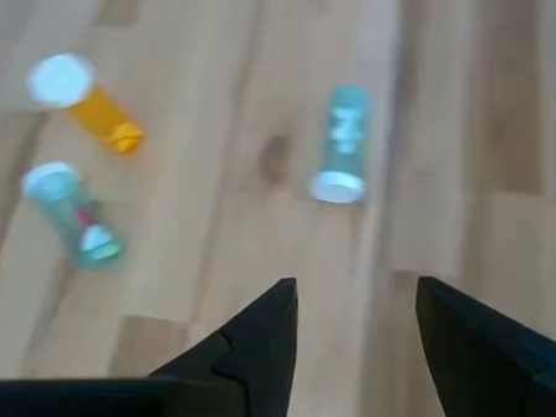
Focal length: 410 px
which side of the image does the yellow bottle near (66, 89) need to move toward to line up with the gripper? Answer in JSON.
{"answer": "right"}
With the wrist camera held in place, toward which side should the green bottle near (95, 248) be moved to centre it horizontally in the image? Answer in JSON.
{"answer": "right"}
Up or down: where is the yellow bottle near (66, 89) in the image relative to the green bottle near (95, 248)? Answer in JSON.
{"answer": "up"}
